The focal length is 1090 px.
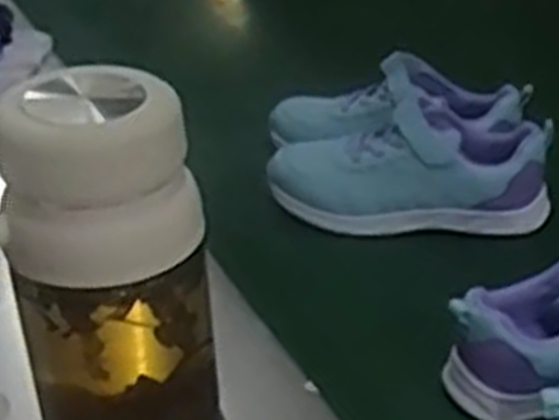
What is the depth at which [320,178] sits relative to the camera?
0.841m

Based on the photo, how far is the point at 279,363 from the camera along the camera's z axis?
0.694 metres

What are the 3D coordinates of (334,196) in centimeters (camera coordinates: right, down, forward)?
(4.2, -1.0, 84.1)

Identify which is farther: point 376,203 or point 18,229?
point 376,203

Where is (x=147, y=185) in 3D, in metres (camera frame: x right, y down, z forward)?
(-0.061, -0.011, 0.527)

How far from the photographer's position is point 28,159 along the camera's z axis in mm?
511

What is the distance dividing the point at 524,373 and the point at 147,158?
10.57 inches

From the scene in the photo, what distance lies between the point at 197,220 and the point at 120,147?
6.0cm

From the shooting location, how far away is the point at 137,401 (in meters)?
0.625

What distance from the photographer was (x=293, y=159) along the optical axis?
0.846 m

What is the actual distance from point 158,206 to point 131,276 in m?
0.036

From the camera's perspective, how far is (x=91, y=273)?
1.723 ft

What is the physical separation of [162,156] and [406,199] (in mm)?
345

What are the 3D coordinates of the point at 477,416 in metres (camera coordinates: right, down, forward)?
(0.121, 0.126, 0.650)

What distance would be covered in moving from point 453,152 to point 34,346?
1.188ft

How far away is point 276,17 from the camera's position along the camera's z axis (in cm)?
160.3

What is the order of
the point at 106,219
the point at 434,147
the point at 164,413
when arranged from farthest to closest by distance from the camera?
the point at 434,147 > the point at 164,413 > the point at 106,219

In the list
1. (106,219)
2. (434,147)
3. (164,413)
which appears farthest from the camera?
(434,147)

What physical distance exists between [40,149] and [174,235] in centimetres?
7.6

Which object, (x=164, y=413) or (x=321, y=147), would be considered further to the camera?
(x=321, y=147)

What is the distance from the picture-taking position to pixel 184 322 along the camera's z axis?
0.566 m

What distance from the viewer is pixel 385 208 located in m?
0.841

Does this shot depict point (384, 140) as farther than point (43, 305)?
Yes
